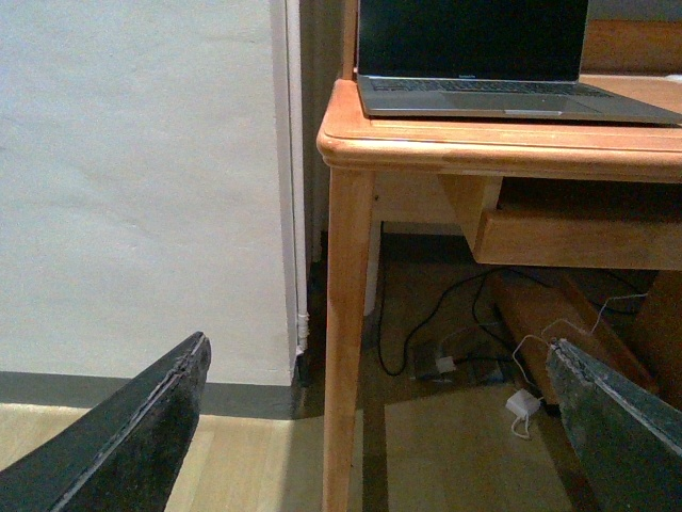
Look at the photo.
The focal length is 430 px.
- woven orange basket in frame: Nope
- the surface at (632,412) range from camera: 0.08 metres
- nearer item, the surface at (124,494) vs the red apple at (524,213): Not visible
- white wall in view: Yep
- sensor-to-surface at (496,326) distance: 1.31 metres
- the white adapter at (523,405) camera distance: 1.02 metres
